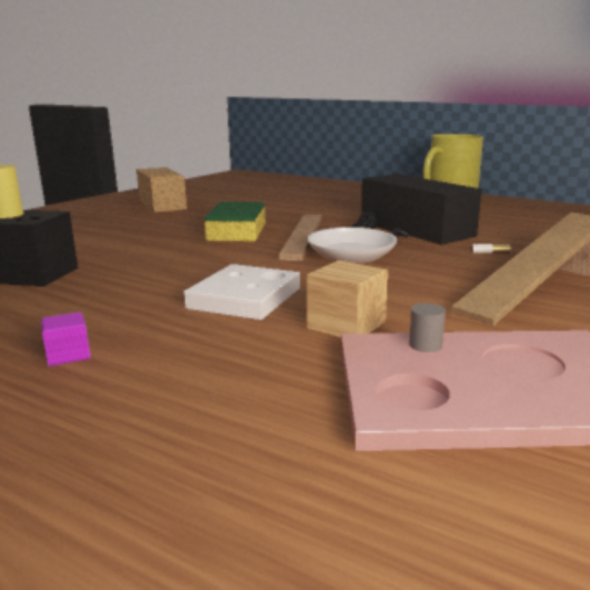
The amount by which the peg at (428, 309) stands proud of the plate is 2.8 cm.
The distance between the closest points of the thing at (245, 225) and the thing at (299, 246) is 4.3 cm.
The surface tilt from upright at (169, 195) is 0 deg.
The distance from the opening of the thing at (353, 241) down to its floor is 1.5 cm.
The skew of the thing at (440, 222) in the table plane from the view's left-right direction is 55 deg.
